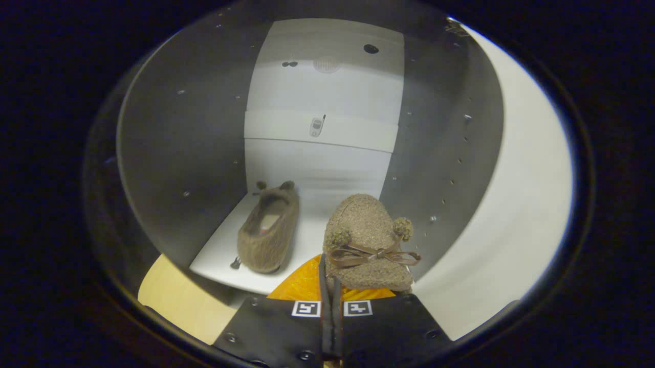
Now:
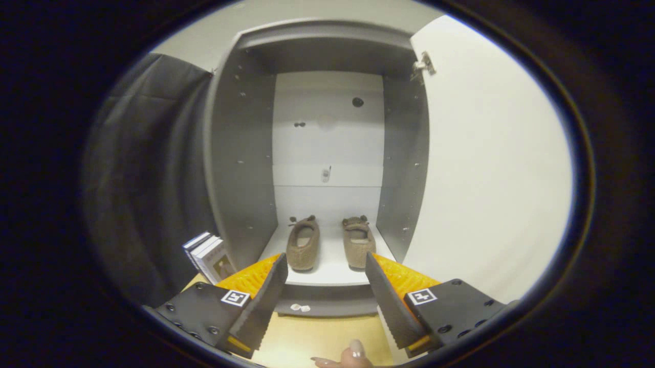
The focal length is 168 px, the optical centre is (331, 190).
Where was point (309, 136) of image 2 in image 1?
[301, 78]
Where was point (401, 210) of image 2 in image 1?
[427, 185]
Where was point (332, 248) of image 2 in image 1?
[314, 234]
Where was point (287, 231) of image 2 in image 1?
[252, 203]
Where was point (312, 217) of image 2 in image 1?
[288, 185]
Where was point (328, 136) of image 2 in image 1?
[326, 79]
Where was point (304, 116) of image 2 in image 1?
[297, 56]
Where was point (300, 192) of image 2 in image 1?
[278, 151]
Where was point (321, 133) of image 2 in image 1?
[317, 75]
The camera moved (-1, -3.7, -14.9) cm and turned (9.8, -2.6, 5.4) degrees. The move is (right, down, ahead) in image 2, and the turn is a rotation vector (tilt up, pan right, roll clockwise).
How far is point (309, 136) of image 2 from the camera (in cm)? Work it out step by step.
Same point in image 1: (301, 78)
Lens distortion: too large to triangulate
Estimated depth: about 47.8 cm
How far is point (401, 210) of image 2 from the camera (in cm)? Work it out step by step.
Same point in image 1: (427, 185)
Lens distortion: too large to triangulate
Estimated depth: about 35.6 cm
